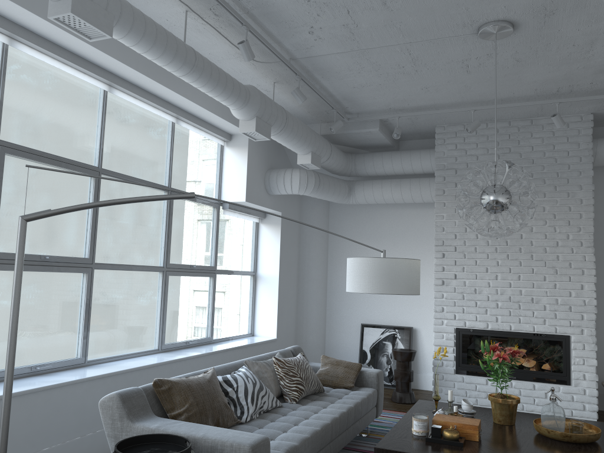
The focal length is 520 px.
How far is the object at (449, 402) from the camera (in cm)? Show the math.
Opposite edges: (451, 389), (447, 414)
Real span ≈ 18.1 cm
Span in pixels = sqrt((451 - 447)^2 + (414 - 389)^2) = 25 px
Depth = focal length * real span / span in pixels = 520 * 18.1 / 25 = 376.5 cm
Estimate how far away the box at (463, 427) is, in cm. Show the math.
Opposite edges: (432, 422), (480, 431)
Real span ≈ 30.9 cm
Span in pixels = sqrt((480 - 432)^2 + (431 - 422)^2) = 49 px
Depth = focal length * real span / span in pixels = 520 * 30.9 / 49 = 327.9 cm
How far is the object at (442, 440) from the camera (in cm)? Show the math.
Opposite edges: (425, 438), (464, 442)
Real span ≈ 22.9 cm
Span in pixels = sqrt((464 - 425)^2 + (442 - 438)^2) = 39 px
Depth = focal length * real span / span in pixels = 520 * 22.9 / 39 = 305.3 cm
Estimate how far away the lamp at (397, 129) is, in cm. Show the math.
Opposite edges: (398, 117), (392, 137)
Real span ≈ 22.7 cm
Span in pixels = sqrt((398 - 392)^2 + (137 - 117)^2) = 21 px
Depth = focal length * real span / span in pixels = 520 * 22.7 / 21 = 562.1 cm
